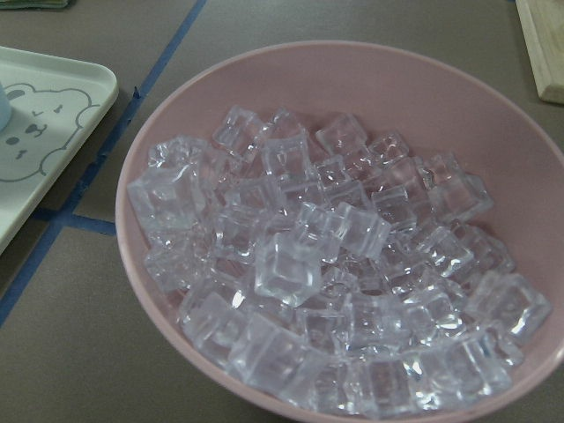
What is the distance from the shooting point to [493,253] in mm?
210

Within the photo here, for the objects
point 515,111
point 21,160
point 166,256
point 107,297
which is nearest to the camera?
point 166,256

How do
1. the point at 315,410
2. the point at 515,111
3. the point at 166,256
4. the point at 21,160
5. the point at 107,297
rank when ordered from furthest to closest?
1. the point at 21,160
2. the point at 107,297
3. the point at 515,111
4. the point at 166,256
5. the point at 315,410

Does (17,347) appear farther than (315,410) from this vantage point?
Yes

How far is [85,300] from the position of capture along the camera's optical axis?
246 millimetres

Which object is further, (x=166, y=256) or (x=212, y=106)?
(x=212, y=106)

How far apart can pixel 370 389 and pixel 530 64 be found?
382 mm

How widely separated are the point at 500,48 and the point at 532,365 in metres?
0.358

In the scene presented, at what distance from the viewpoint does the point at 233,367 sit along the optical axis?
0.481 ft

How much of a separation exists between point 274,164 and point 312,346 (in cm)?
11.0

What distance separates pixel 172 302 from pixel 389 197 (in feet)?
0.452

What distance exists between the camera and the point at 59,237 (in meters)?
0.270

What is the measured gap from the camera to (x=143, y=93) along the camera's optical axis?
0.354m

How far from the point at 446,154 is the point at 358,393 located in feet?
0.503

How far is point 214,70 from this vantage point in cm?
21.6

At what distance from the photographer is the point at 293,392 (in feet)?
0.492

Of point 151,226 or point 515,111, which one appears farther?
point 515,111

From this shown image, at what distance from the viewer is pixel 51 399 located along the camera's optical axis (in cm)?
21.4

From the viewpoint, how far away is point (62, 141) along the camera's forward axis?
0.317m

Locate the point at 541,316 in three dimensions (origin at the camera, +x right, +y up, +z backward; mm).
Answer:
(111, -44, -174)

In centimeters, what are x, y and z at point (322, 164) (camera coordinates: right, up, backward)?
(2.4, 3.0, -25.2)

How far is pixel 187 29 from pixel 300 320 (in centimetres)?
34.2

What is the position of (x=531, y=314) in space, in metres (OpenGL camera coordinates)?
(0.108, -0.043, -0.176)
